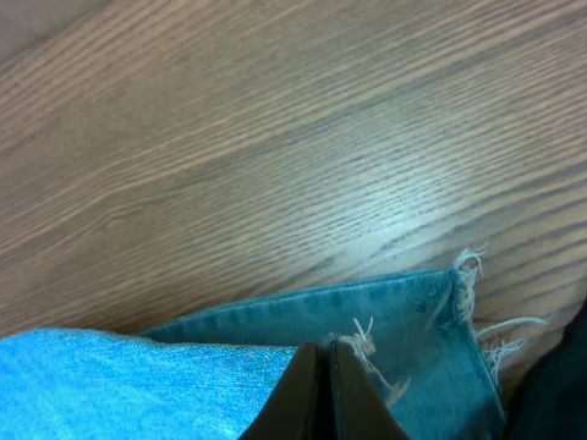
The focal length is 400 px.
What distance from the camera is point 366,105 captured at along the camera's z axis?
0.832 feet

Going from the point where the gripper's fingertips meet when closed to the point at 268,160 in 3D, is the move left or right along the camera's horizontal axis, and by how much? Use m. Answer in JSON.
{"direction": "left", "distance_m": 0.024}

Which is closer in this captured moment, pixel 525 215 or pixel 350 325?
pixel 525 215

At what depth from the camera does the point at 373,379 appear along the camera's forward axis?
0.777 feet

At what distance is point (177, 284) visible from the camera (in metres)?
0.288

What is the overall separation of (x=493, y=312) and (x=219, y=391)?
0.560ft

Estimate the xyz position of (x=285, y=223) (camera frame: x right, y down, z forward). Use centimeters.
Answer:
(-0.5, 0.2, 26.5)

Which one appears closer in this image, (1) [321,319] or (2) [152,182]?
(1) [321,319]

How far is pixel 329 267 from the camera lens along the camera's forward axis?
0.253m

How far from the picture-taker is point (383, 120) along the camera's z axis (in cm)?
24.9

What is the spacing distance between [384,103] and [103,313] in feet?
0.829

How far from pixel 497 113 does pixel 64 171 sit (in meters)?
0.321

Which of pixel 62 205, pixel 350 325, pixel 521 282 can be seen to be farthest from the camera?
pixel 62 205

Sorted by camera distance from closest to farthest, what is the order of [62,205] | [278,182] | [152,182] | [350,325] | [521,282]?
[521,282]
[350,325]
[278,182]
[152,182]
[62,205]

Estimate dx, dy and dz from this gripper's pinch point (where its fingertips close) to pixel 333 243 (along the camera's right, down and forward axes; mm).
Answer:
(19, -19, 159)

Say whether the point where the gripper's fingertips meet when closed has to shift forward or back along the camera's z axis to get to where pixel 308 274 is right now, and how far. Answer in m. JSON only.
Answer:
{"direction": "forward", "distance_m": 0.163}

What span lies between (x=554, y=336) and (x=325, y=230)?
0.475ft

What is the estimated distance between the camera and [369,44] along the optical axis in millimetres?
256

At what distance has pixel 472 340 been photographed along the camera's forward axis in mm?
221

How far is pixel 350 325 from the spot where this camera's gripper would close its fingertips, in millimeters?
157

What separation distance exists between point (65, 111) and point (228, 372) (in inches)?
9.74

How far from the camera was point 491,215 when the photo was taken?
22.4 centimetres

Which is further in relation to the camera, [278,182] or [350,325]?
[278,182]

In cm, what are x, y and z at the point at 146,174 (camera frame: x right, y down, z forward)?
(-10.9, -3.4, 30.4)

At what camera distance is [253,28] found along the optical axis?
28.4 cm

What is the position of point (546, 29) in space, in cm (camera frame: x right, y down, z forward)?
(15.0, -11.3, 22.2)

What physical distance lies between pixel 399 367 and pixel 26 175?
0.327 m
